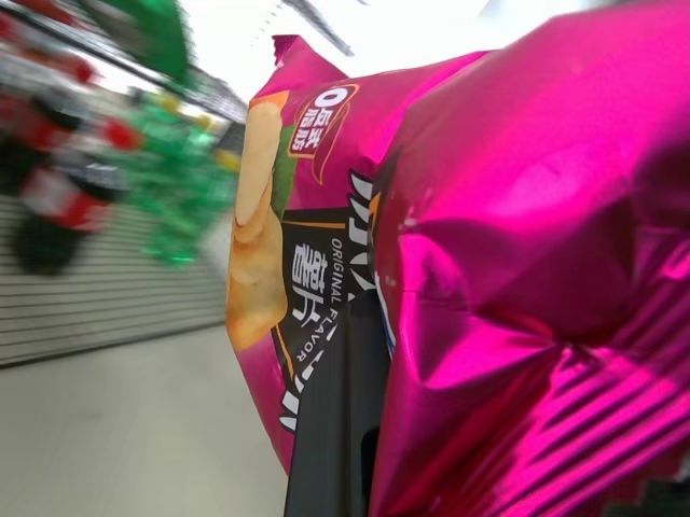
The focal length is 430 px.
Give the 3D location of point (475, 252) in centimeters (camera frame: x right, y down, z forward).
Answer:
(1.9, -0.1, 6.2)

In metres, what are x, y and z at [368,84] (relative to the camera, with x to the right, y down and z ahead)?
(0.006, -0.043, 0.102)

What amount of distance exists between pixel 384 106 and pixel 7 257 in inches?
15.63

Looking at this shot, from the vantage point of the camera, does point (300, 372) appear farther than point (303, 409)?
Yes

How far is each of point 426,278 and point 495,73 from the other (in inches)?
1.48

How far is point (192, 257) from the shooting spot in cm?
53.8

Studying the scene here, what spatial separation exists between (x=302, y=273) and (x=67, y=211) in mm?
329

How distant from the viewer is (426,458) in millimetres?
62

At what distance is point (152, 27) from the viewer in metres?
0.270

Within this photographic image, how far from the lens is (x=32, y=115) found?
38.0 cm

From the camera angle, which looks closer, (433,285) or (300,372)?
(433,285)

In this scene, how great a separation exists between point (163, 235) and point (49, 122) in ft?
0.547

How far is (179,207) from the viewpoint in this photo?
0.494 meters

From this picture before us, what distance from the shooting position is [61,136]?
1.226 feet

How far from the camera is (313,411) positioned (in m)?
0.068

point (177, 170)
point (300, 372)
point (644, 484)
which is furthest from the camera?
point (177, 170)

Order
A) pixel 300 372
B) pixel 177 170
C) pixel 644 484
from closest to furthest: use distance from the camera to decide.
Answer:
pixel 644 484, pixel 300 372, pixel 177 170

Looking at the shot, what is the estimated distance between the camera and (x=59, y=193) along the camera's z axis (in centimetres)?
34.5

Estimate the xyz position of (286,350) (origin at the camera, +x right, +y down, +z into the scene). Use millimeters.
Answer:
(-17, 26, 124)

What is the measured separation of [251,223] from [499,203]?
0.304ft

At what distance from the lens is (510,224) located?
0.192 feet

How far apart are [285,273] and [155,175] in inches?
18.69

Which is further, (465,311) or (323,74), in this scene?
(323,74)
